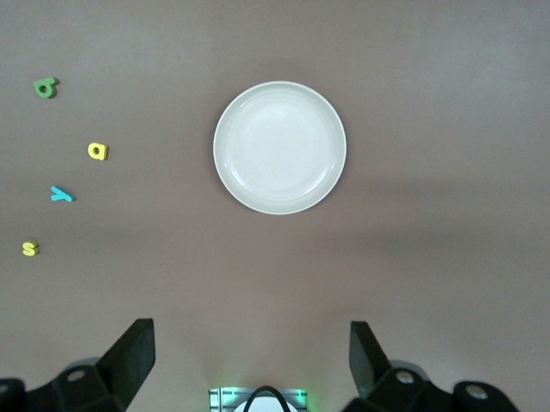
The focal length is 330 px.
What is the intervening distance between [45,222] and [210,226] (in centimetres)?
27.9

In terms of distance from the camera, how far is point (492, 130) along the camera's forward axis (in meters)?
0.512

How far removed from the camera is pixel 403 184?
0.536m

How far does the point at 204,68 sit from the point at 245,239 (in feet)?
0.906

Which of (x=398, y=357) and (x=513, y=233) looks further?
(x=398, y=357)

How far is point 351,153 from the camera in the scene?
521 millimetres

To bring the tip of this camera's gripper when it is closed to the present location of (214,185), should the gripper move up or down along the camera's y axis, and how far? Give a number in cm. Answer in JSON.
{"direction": "up", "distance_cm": 9.4}

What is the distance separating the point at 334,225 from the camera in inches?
21.91

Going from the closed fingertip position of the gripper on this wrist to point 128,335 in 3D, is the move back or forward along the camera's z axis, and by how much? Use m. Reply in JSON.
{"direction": "back", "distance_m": 0.033}

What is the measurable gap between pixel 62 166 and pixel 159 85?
20.8 cm

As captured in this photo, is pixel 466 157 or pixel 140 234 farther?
pixel 140 234

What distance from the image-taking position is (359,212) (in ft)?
1.806

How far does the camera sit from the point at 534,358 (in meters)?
0.637

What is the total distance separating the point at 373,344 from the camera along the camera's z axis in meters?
0.125

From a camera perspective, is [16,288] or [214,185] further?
[16,288]

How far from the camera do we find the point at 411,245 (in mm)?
568

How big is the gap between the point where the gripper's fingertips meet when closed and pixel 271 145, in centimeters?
38.1

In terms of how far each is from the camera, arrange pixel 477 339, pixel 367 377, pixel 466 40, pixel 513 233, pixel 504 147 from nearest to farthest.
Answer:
pixel 367 377, pixel 466 40, pixel 504 147, pixel 513 233, pixel 477 339

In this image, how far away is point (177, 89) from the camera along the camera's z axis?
492 mm

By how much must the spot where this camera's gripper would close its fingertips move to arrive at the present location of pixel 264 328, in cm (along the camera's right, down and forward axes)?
(-1.3, 16.6, 45.5)

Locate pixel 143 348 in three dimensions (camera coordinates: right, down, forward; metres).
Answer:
(-0.056, 0.059, 0.138)

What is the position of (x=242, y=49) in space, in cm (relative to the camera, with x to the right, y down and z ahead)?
(-4.9, -22.8, 47.6)

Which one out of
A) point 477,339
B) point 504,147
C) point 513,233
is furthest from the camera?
point 477,339

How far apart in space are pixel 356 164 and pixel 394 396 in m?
0.457

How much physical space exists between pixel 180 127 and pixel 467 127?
0.441 m

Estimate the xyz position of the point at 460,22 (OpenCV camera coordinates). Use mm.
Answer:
(259, -262, 467)

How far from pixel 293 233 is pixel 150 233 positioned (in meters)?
0.241
